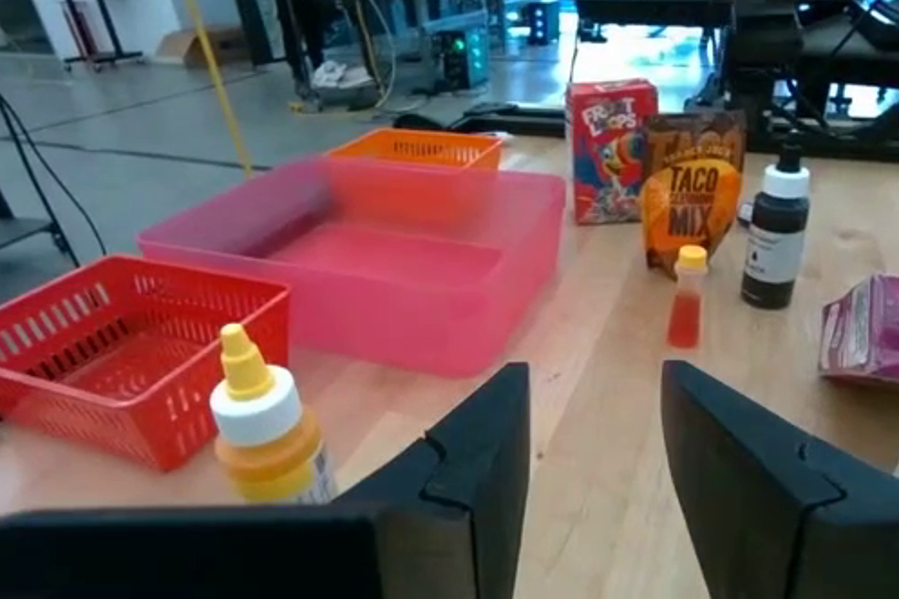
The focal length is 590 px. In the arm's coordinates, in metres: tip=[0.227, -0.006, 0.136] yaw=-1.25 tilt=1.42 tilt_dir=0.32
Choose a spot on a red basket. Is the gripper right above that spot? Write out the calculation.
Red basket: at (89, 361)
Where the gripper would land: below the image
Offset right in the image ≈ -0.294 m
Offset up in the image ≈ 0.207 m
Image right, in the arm's axes = (cos(yaw), sin(yaw)) = (cos(-1.25), sin(-1.25)) = (0.315, -0.949)
Image up, in the arm's axes = (-sin(yaw), cos(yaw)) = (0.949, 0.315)
Move = offset right × image right + offset up × image up = -0.294 × (0.315, -0.949) + 0.207 × (0.949, 0.315) = (0.104, 0.344) m
Goal = tip + move = (0.227, -0.006) + (0.104, 0.344) = (0.331, 0.338) m
Distance to move = √(0.104² + 0.344²) = 0.359 m
Lined up (within 0.02 m)? 0.359 ≥ 0.02, so no
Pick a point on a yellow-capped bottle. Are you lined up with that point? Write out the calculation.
Yellow-capped bottle: at (270, 444)
Where the gripper would land: below the image
Offset right in the image ≈ -0.100 m
Offset up in the image ≈ 0.057 m
Image right, in the arm's axes = (cos(yaw), sin(yaw)) = (cos(-1.25), sin(-1.25)) = (0.315, -0.949)
Image up, in the arm's axes = (-sin(yaw), cos(yaw)) = (0.949, 0.315)
Move = offset right × image right + offset up × image up = -0.100 × (0.315, -0.949) + 0.057 × (0.949, 0.315) = (0.023, 0.113) m
Goal = tip + move = (0.227, -0.006) + (0.023, 0.113) = (0.250, 0.107) m
Distance to move = √(0.023² + 0.113²) = 0.115 m
Lined up (within 0.02 m)? 0.115 ≥ 0.02, so no
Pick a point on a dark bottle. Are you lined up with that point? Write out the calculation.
Dark bottle: at (776, 237)
Where the gripper would land: below the image
Offset right in the image ≈ 0.144 m
Offset up in the image ≈ 0.260 m
Image right, in the arm's axes = (cos(yaw), sin(yaw)) = (cos(-1.25), sin(-1.25)) = (0.315, -0.949)
Image up, in the arm's axes = (-sin(yaw), cos(yaw)) = (0.949, 0.315)
Move = offset right × image right + offset up × image up = 0.144 × (0.315, -0.949) + 0.260 × (0.949, 0.315) = (0.292, -0.055) m
Goal = tip + move = (0.227, -0.006) + (0.292, -0.055) = (0.519, -0.061) m
Distance to move = √(0.292² + (-0.055)²) = 0.297 m
Lined up (within 0.02 m)? 0.297 ≥ 0.02, so no
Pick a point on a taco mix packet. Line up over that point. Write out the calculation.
Taco mix packet: at (697, 140)
Where the gripper would land: below the image
Offset right in the image ≈ 0.099 m
Offset up in the image ≈ 0.318 m
Image right, in the arm's axes = (cos(yaw), sin(yaw)) = (cos(-1.25), sin(-1.25)) = (0.315, -0.949)
Image up, in the arm's axes = (-sin(yaw), cos(yaw)) = (0.949, 0.315)
Move = offset right × image right + offset up × image up = 0.099 × (0.315, -0.949) + 0.318 × (0.949, 0.315) = (0.333, 0.006) m
Goal = tip + move = (0.227, -0.006) + (0.333, 0.006) = (0.560, 0.000) m
Distance to move = √(0.333² + 0.006²) = 0.333 m
Lined up to begin with (within 0.02 m)? 0.333 ≥ 0.02, so no
